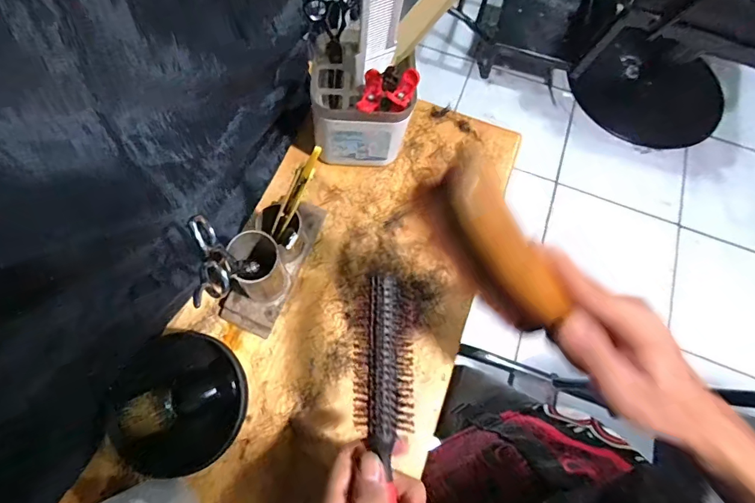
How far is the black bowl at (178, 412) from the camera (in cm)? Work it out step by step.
Edges: (178, 330), (178, 477)
Physical size ≈ 11.7 cm
Apparent size = 477 - 330 = 147 px
Focal length ≈ 430 px
Depth = focal length · physical size / apparent size = 430 · 11.7 / 147 = 34.2 cm
